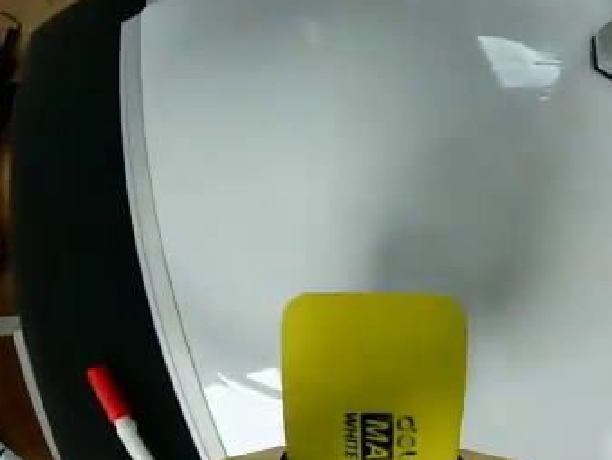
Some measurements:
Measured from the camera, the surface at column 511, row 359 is 191 millimeters away.
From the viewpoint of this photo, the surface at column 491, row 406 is 187 millimeters away.
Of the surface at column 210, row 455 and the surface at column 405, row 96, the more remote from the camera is the surface at column 405, row 96.
